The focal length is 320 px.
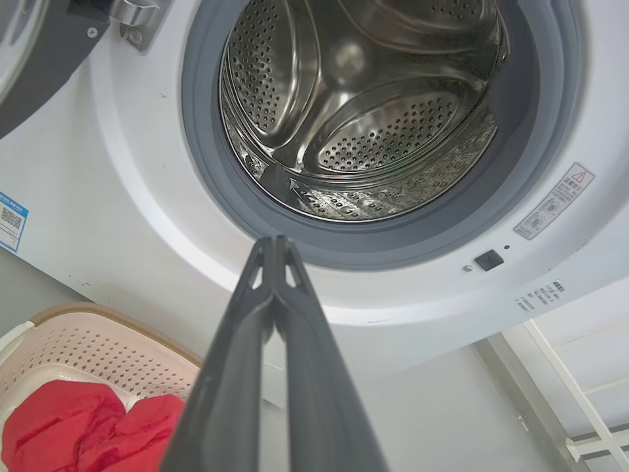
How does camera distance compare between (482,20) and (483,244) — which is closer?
(483,244)

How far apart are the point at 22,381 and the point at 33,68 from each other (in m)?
0.393

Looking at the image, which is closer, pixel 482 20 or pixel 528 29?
pixel 528 29

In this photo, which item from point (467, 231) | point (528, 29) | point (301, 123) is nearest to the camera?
point (528, 29)

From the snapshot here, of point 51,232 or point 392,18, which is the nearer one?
point 51,232

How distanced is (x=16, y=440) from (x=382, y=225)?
497mm

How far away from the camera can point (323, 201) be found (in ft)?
2.367

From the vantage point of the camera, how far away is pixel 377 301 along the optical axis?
1.438 ft

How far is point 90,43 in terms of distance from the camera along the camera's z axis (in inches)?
8.45

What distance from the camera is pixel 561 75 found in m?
0.261

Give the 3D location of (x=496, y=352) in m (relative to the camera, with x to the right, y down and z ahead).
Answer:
(0.858, 0.550, 1.611)

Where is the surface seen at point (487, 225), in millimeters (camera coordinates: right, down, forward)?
(180, -11, 353)

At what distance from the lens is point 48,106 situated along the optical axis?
0.286 m

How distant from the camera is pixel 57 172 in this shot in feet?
1.090

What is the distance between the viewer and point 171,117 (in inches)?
12.10

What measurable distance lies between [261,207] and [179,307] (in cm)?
20.3

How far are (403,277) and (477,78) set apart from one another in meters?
0.459

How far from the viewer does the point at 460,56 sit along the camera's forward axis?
602 mm

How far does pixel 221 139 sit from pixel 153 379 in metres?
0.345

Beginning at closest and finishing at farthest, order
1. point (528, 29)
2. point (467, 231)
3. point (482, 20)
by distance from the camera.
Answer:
point (528, 29) < point (467, 231) < point (482, 20)

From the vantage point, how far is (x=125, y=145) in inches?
12.79

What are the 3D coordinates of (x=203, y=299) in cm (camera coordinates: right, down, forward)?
(-15.5, 9.0, 44.1)

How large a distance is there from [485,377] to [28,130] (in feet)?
5.431
